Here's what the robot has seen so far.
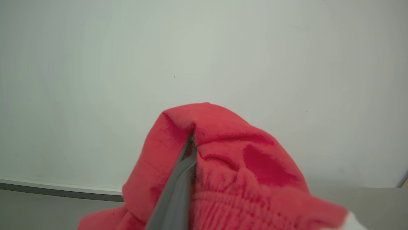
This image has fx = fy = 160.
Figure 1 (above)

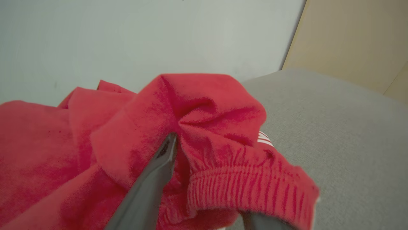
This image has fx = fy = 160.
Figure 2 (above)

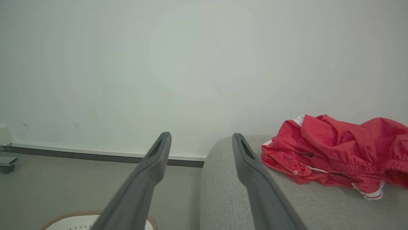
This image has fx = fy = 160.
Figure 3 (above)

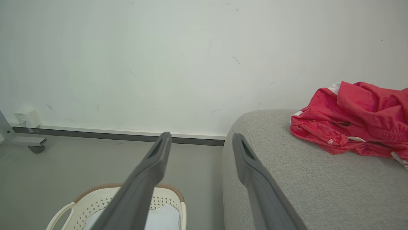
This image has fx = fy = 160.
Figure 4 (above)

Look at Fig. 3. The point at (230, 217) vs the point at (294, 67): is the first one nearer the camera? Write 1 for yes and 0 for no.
1
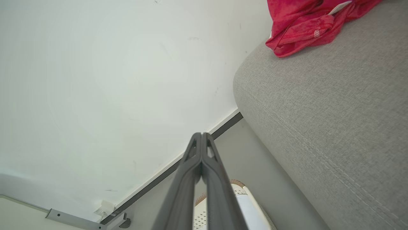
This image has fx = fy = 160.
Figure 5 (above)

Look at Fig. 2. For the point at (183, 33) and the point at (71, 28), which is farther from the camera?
The point at (183, 33).
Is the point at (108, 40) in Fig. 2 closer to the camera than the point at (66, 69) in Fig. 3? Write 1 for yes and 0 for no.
1
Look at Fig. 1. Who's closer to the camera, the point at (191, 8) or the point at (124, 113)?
The point at (191, 8).
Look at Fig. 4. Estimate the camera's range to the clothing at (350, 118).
26.5 cm.
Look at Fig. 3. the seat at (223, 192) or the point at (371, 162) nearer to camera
The point at (371, 162).
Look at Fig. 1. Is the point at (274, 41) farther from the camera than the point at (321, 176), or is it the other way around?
The point at (321, 176).
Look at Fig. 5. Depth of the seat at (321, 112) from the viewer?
19.1 cm.
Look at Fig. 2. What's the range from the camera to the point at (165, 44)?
47.5 cm.
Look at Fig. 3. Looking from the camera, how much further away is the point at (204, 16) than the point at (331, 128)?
24.8 cm.
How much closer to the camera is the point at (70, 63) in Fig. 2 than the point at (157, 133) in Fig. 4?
45.2 cm.
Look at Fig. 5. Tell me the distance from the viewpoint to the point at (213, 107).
75.1 cm.
